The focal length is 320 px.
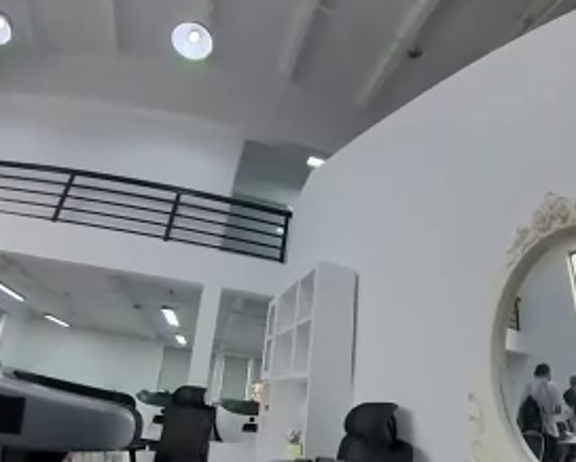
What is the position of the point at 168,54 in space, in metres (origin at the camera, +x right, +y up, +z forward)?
(-1.910, 2.866, 4.888)

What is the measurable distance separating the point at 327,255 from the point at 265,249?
1.938m

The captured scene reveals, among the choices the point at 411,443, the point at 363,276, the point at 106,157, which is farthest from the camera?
the point at 106,157

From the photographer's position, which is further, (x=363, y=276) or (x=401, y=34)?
(x=401, y=34)

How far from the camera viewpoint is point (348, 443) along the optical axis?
1.171 m

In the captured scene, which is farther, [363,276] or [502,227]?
[363,276]

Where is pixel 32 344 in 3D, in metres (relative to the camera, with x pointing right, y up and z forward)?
(-5.155, -1.981, 5.241)

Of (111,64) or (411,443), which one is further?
(111,64)

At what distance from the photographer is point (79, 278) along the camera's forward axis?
4.034m

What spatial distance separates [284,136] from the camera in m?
5.236

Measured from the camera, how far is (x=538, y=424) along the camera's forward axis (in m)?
0.506

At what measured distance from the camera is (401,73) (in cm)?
473.3

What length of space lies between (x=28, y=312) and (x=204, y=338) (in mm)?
4794

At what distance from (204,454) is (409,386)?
1.801m

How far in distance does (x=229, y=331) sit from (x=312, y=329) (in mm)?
2980

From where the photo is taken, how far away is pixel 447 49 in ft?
13.837

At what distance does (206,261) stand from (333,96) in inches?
139.04

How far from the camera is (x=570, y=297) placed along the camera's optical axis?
0.560m

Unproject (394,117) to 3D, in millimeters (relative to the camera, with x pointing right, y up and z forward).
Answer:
(646, 722, 1923)

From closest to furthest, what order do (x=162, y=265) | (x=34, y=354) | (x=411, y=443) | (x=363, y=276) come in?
(x=411, y=443) < (x=363, y=276) < (x=162, y=265) < (x=34, y=354)

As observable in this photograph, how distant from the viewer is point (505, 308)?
2.292ft

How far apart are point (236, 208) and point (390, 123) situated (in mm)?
3011

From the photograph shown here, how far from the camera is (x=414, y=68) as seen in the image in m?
4.619
